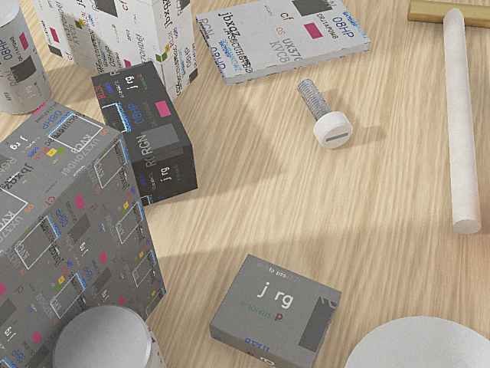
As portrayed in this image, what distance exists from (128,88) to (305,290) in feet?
0.883

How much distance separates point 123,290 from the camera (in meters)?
0.439

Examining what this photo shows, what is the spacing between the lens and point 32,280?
0.329 metres

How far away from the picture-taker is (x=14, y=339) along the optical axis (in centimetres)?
33.7

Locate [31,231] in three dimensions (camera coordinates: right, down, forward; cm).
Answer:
(-11.5, 2.5, 31.0)

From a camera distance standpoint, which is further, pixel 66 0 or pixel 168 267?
pixel 66 0

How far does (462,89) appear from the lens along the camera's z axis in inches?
25.01

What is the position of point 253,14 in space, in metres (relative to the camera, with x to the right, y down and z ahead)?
(0.011, -0.219, 0.743)

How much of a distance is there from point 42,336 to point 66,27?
41.7cm

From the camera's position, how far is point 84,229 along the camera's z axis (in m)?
0.356

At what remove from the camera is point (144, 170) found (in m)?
0.536

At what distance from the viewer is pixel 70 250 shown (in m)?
0.352

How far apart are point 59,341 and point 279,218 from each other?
0.863ft

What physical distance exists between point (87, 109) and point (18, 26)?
117 millimetres

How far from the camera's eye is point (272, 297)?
48.6cm

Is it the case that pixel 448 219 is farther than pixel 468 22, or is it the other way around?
pixel 468 22

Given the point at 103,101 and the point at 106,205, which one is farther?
the point at 103,101

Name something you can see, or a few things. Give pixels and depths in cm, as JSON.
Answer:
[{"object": "box", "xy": [148, 130], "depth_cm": 54.5}]
